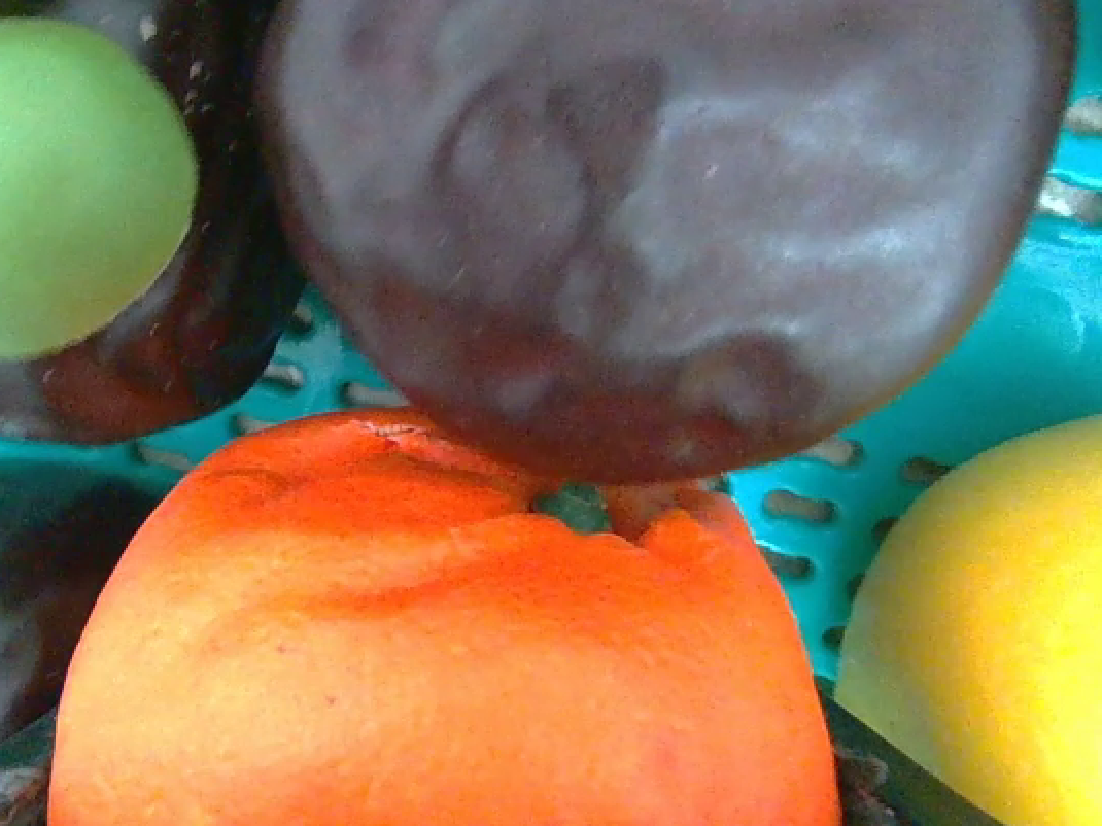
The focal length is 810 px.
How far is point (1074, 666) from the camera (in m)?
0.07
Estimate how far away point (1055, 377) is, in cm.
10.0
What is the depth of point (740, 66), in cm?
4.9
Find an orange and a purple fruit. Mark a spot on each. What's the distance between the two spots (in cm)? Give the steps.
Orange: at (452, 691), depth ≈ 5.6 cm
Purple fruit: at (678, 194), depth ≈ 5.2 cm
Difference in the image plane ≈ 3.6 cm
Depth difference = 5.6 - 5.2 = 0.4 cm
Total distance = √(difference in the image plane² + depth difference²) = √(3.6² + 0.4²) = 3.6 cm
